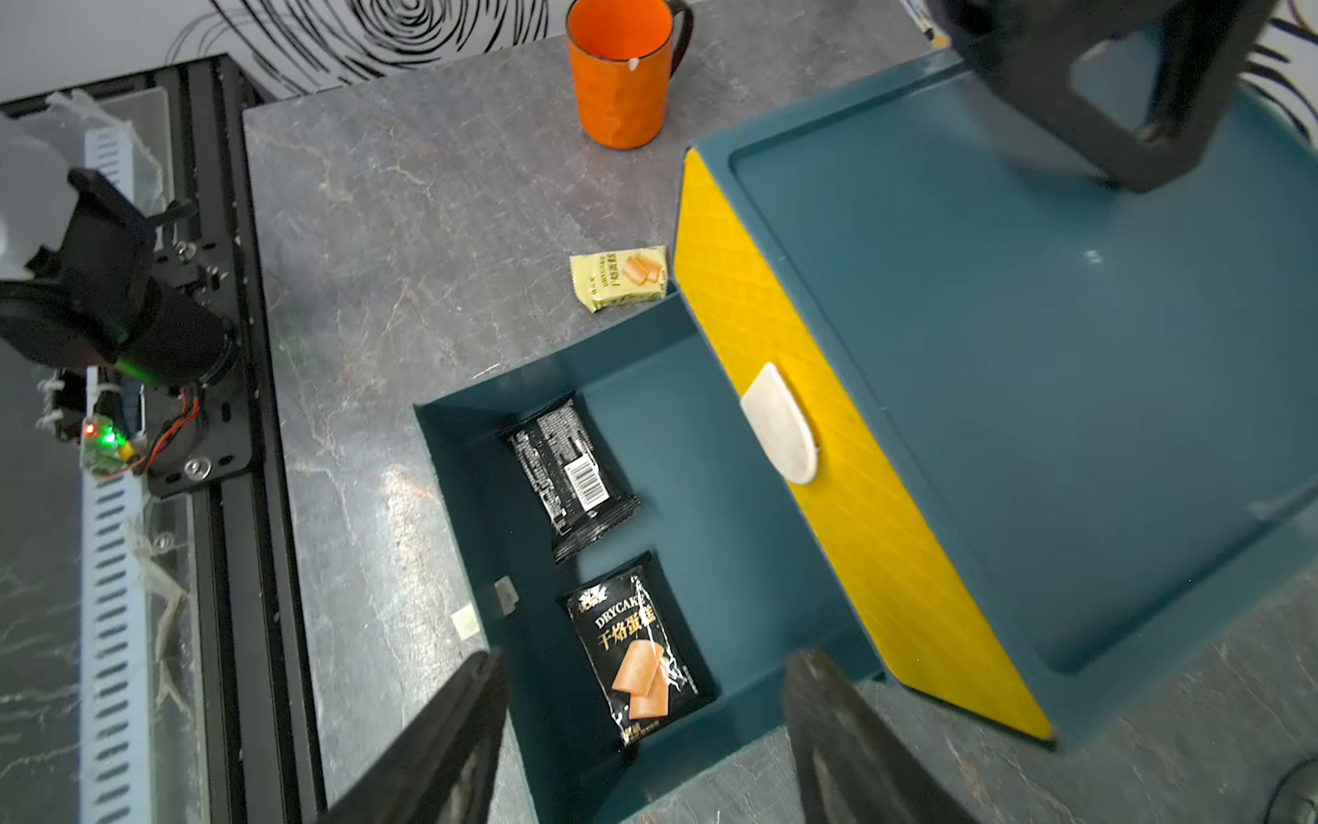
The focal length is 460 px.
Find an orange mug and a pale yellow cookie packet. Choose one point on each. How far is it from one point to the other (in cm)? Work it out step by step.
Orange mug: pixel (620, 71), depth ~ 36.7 cm
Pale yellow cookie packet: pixel (620, 276), depth ~ 38.2 cm
Offset across the image ~ 14.8 cm
Depth offset = 38.2 - 36.7 = 1.5 cm
Straight-line distance = sqrt(offset across the image**2 + depth offset**2) = sqrt(14.8**2 + 1.5**2) = 14.9 cm
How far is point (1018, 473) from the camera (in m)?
0.126
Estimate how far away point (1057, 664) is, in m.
0.111
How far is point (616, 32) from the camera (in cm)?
41.1
